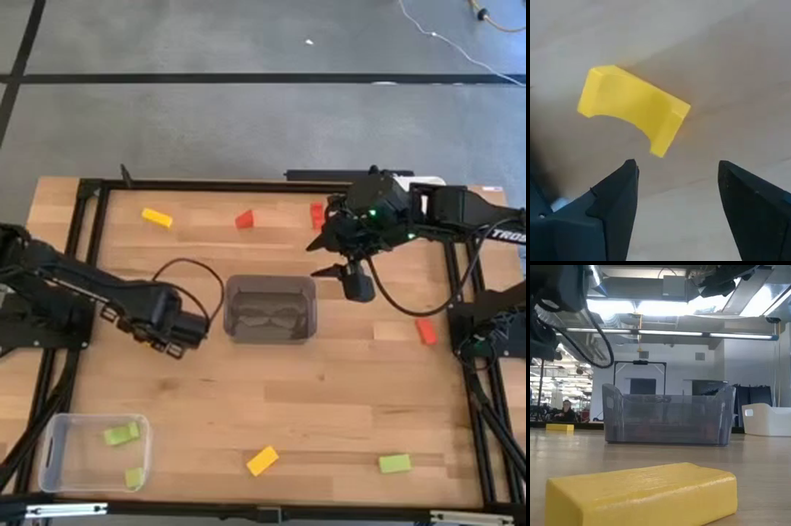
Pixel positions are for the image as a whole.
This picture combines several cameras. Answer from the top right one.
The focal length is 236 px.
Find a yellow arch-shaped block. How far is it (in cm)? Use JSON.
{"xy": [633, 109], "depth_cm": 15.9}
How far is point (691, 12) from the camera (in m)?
0.135
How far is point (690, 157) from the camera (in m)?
0.167
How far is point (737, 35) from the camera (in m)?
0.133
